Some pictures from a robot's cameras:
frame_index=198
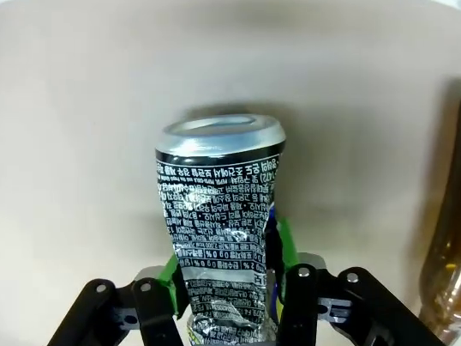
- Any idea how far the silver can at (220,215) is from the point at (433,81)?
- approximately 122 mm
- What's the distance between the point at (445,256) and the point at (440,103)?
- approximately 76 mm
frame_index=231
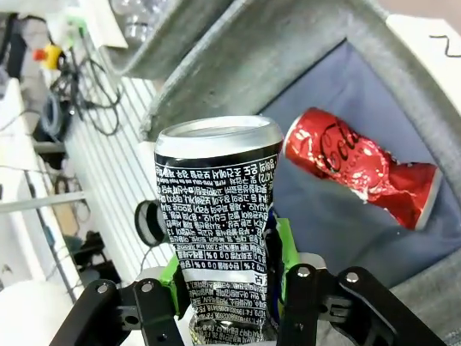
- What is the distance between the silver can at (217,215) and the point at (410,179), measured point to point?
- approximately 163 mm
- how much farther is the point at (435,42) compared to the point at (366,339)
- approximately 67 mm
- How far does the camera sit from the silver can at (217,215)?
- approximately 112 mm
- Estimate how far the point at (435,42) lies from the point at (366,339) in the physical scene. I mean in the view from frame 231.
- approximately 178 mm
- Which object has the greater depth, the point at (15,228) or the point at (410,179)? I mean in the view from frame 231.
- the point at (15,228)
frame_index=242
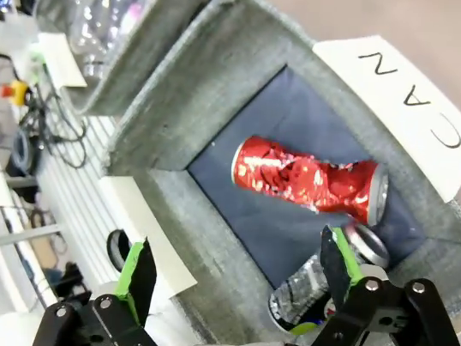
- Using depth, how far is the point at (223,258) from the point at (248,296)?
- approximately 48 mm
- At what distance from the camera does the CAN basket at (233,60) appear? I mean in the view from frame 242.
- approximately 286 mm
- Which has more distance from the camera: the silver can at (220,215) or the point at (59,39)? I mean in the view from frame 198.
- the point at (59,39)
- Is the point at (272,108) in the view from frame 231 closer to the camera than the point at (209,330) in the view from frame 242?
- no
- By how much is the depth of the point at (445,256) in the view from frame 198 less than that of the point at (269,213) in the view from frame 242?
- 193 mm
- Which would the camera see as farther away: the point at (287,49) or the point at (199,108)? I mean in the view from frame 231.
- the point at (199,108)
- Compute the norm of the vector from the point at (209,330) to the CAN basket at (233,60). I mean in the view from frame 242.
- approximately 250 mm
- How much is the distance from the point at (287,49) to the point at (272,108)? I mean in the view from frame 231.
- approximately 62 mm
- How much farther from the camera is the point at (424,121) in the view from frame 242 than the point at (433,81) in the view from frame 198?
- 47 mm
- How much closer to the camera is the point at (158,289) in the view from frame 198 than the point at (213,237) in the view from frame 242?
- 226 mm
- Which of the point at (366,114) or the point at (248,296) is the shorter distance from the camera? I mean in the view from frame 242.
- the point at (366,114)
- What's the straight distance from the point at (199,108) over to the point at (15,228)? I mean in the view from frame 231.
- approximately 902 mm
